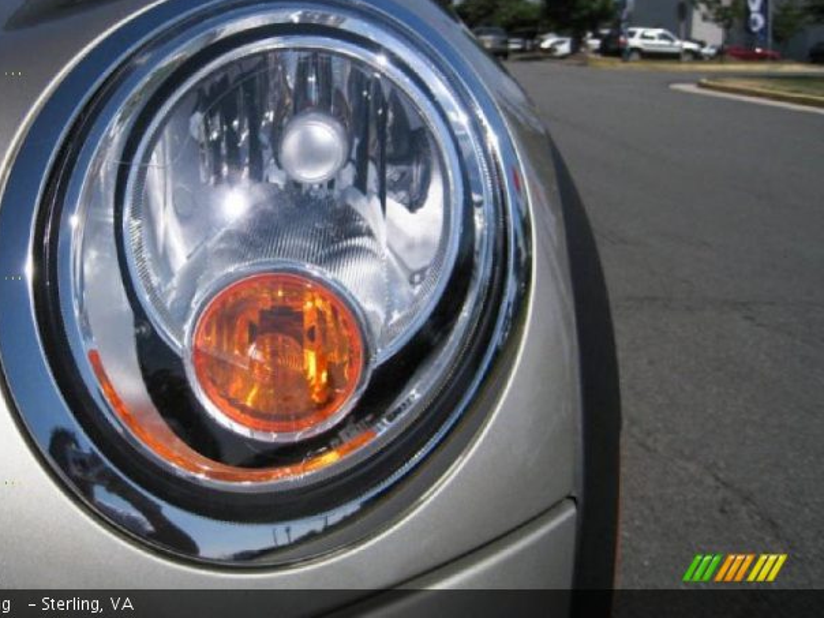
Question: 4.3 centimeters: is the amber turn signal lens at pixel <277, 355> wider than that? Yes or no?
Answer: yes

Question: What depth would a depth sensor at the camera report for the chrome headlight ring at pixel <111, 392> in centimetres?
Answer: 69.8 centimeters

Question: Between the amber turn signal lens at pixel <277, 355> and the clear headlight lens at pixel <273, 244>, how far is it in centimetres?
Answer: 5.8 centimeters

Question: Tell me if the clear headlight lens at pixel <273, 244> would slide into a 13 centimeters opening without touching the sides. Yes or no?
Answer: no

